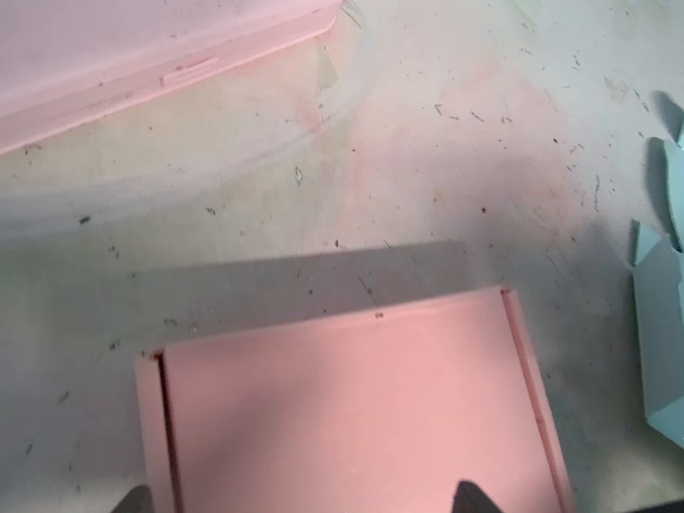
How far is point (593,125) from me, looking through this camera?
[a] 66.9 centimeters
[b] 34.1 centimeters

[b]

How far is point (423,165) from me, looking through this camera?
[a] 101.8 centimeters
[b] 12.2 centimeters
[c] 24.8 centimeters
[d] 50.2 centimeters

[c]

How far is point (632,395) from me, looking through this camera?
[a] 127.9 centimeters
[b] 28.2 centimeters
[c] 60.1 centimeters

[b]

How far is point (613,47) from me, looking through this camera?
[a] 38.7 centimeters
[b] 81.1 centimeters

[a]

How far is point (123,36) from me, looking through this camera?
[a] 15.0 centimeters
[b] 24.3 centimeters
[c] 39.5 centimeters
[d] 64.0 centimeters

[a]

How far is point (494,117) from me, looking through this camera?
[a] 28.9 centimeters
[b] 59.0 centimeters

[a]

